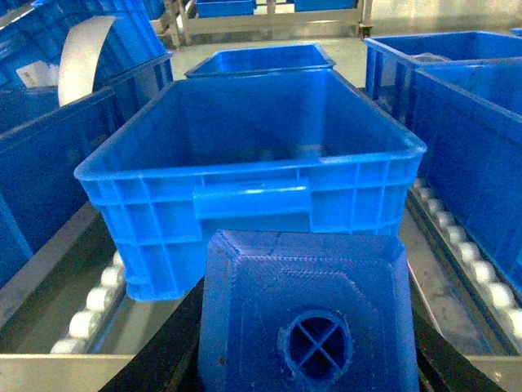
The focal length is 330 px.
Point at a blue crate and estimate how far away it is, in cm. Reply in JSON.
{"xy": [169, 181], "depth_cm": 28.3}
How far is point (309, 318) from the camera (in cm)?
6.1
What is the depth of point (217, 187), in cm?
28.4
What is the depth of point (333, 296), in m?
0.06
